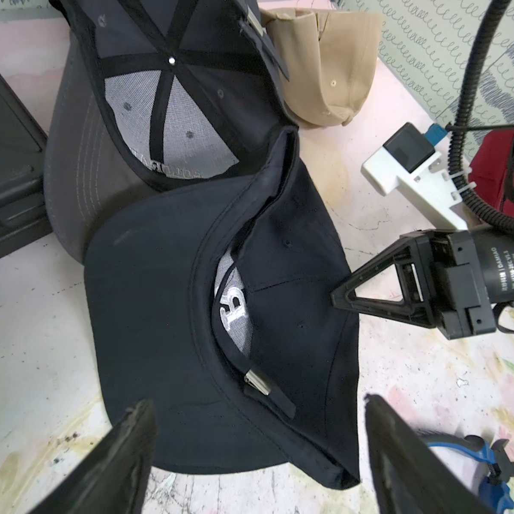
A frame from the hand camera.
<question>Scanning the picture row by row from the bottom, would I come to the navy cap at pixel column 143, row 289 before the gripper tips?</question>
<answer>No.</answer>
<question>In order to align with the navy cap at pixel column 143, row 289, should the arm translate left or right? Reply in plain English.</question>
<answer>left</answer>
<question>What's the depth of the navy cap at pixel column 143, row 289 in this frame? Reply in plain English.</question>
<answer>Depth: 8 inches.</answer>
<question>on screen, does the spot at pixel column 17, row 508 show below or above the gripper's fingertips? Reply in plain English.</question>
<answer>In the image, the spot at pixel column 17, row 508 is below the gripper's fingertips.</answer>
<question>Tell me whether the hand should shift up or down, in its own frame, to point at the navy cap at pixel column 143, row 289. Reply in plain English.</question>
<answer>Move down.</answer>
